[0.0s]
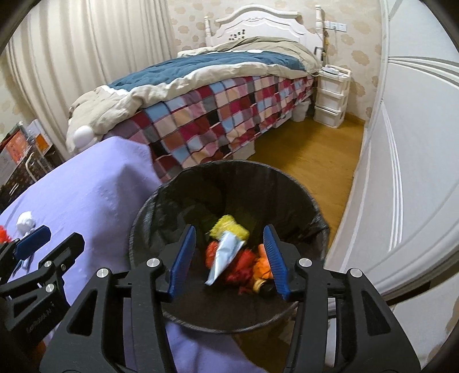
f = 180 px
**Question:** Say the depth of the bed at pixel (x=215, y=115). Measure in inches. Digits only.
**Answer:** 26

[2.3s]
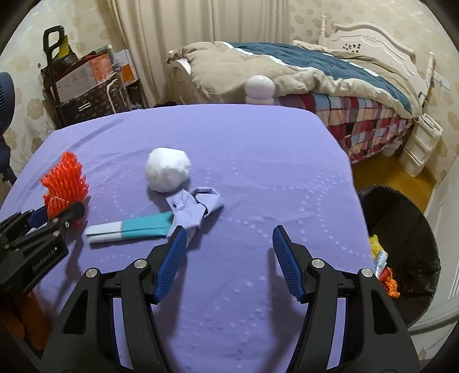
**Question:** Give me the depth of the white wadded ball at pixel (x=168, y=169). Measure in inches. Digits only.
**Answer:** 6

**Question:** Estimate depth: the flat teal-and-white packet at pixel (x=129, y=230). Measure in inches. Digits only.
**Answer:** 5

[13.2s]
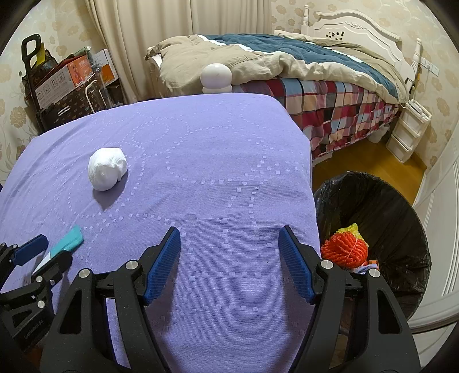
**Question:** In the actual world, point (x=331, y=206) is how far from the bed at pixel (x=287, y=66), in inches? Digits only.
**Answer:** 13

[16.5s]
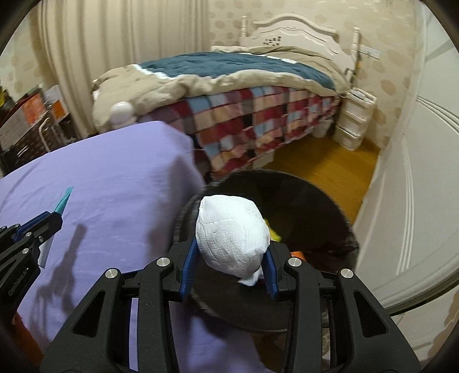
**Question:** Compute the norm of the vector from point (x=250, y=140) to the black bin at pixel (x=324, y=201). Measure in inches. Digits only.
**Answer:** 20

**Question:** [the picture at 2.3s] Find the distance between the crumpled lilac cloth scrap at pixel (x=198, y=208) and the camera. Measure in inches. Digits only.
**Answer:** 5

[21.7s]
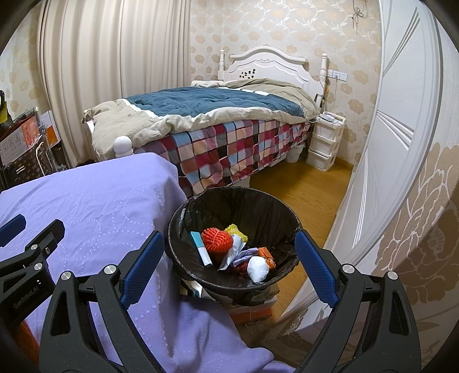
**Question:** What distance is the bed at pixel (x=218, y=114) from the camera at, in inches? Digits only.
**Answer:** 28

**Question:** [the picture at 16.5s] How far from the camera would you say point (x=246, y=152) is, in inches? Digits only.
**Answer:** 29

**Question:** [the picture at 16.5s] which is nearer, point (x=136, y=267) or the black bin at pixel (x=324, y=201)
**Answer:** point (x=136, y=267)

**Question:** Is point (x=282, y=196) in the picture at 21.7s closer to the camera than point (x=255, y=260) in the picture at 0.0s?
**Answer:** No

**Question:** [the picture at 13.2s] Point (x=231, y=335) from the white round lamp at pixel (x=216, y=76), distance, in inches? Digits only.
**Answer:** 14

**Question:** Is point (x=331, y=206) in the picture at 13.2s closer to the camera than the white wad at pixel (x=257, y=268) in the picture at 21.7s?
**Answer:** Yes

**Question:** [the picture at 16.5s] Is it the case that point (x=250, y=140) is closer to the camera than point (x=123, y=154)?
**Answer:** No

